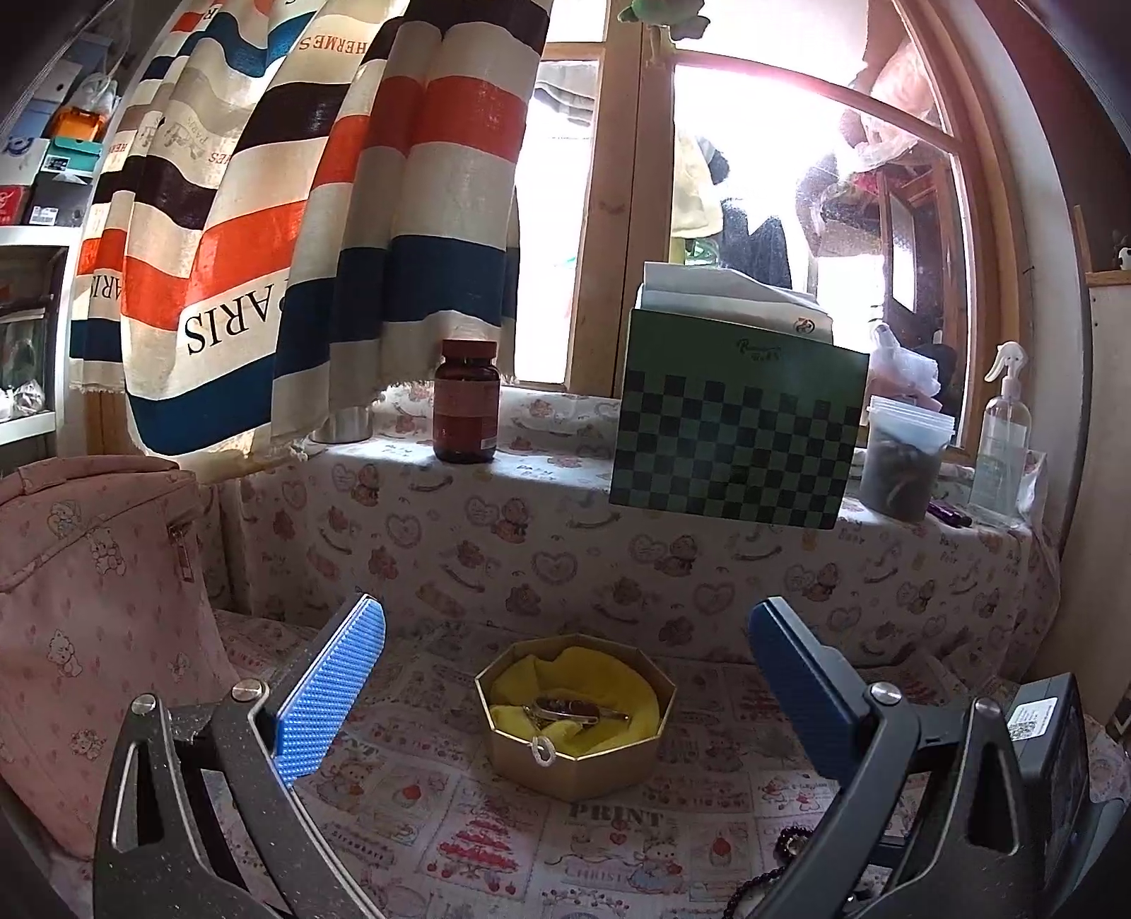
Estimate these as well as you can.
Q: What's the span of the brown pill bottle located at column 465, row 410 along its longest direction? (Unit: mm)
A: Approximately 103 millimeters.
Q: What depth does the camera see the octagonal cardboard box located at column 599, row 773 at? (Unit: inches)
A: Approximately 7.6 inches.
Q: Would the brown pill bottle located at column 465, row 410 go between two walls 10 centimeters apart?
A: Yes.
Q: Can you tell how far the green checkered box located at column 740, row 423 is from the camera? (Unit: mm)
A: Approximately 270 millimeters.
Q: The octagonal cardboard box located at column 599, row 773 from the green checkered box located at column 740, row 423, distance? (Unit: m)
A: Approximately 0.232 meters.
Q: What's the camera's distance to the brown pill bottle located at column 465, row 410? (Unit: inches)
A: Approximately 13.6 inches.
